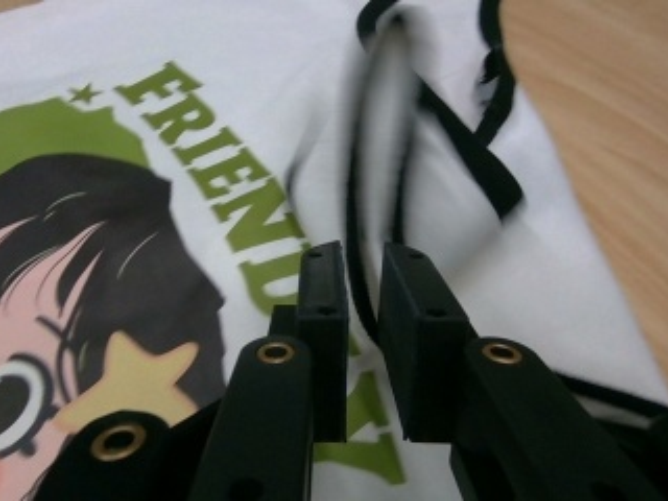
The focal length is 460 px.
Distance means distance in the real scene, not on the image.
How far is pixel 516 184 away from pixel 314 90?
0.087 meters

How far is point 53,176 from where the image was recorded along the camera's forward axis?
0.157m

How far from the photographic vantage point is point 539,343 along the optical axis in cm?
13.0

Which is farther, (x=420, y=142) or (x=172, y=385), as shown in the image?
(x=420, y=142)

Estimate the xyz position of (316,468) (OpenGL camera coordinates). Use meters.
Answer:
(-0.004, -0.054, -0.111)

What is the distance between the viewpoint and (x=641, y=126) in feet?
0.602

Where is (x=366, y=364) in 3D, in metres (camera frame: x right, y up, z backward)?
(0.008, -0.029, -0.117)

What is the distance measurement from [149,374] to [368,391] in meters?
0.060

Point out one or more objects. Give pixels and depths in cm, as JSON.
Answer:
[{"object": "blurred black-edged strap", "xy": [491, 178], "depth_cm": 16.2}]

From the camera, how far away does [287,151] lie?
167 mm

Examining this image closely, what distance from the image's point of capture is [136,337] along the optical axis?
128mm

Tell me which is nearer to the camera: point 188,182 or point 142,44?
point 188,182

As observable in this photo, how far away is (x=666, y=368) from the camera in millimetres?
131

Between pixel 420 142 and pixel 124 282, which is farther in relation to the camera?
pixel 420 142

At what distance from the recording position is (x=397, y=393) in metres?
0.082

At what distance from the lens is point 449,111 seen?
7.08 inches

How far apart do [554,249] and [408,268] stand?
7.8 centimetres

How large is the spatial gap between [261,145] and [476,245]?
85 millimetres
